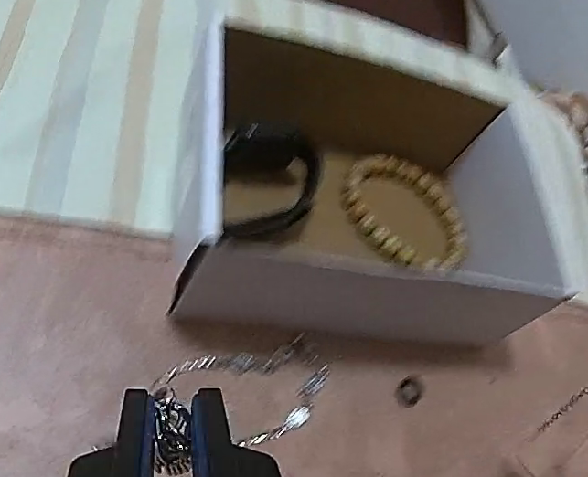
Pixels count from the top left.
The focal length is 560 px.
1. closer to camera: the surface at [24, 91] or the surface at [541, 20]?
surface at [24, 91]
2. Identify the one closer to the camera: the surface at [45, 23] or the surface at [7, 314].
surface at [7, 314]
3. Is the surface at [198, 300] or is the surface at [238, 237] the farther one from the camera?
surface at [238, 237]
4. How far off is the surface at [125, 231] from whoever took this picture, in millimetres?
246
